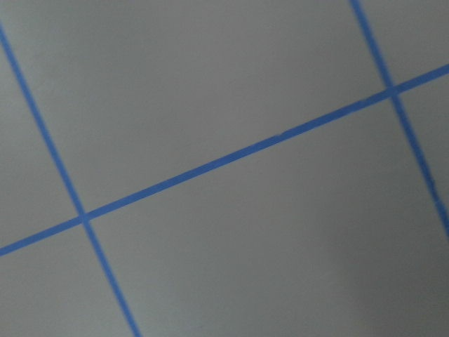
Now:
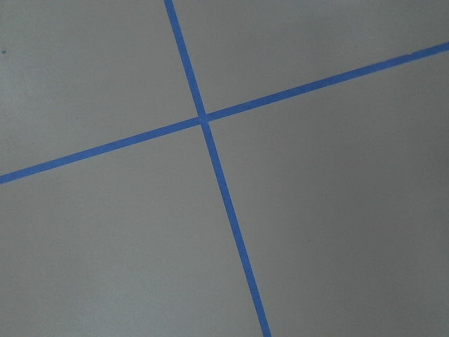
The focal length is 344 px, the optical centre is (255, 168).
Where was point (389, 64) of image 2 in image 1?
[258, 147]
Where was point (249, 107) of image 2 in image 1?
[125, 203]
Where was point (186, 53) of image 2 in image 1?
[61, 155]
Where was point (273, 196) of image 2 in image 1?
[157, 287]
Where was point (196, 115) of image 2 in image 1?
[75, 215]
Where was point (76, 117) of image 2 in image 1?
out of view
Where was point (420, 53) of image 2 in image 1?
[290, 131]
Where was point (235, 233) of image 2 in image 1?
[126, 323]
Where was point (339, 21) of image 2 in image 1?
[203, 108]
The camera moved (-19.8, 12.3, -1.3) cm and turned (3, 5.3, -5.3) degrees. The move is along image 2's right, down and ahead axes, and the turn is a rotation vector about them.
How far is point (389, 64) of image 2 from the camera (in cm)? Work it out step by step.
In image 1: (258, 147)
Lens distortion: small
Corrected for the turn = (258, 147) rotated by (-3, -5.3, 5.3) degrees = (227, 164)
Shift in x = 227 - 389 = -162 px
Pixels from centre = 227 - 255 = -28 px
Depth = (focal length × move right - pixels from centre × move ahead) / shift = (344 × (-19.8) - (-28) × (-1.3)) / (-162) = (-6811.2 - 36.4) / (-162) = -6847.6 / (-162) = 42.3 cm
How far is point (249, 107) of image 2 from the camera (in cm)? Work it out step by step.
In image 1: (125, 203)
Lens distortion: small
Corrected for the turn = (125, 203) rotated by (-3, -5.3, 5.3) degrees = (83, 209)
Shift in x = 83 - 249 = -166 px
Pixels from centre = 83 - 255 = -172 px
Depth = (focal length × move right - pixels from centre × move ahead) / shift = (344 × (-19.8) - (-172) × (-1.3)) / (-166) = (-6811.2 - 223.6) / (-166) = -7034.8 / (-166) = 42.4 cm
